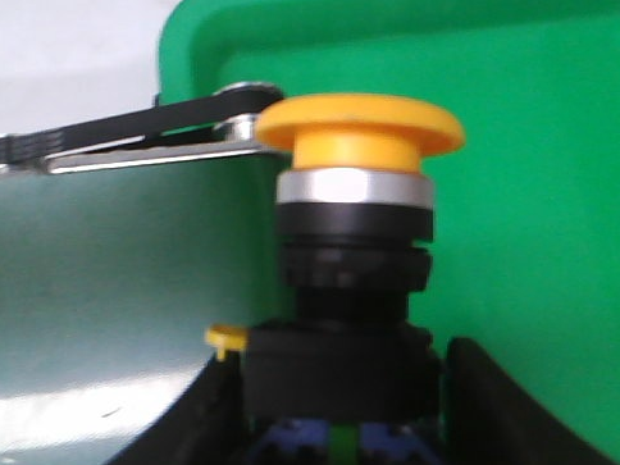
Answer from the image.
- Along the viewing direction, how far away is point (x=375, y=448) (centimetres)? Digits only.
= 9
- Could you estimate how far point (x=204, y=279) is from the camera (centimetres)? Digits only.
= 21
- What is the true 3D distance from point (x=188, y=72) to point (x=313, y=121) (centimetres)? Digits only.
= 19
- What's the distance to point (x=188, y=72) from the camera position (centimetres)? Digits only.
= 27
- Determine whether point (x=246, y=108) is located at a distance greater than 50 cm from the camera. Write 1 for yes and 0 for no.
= 0
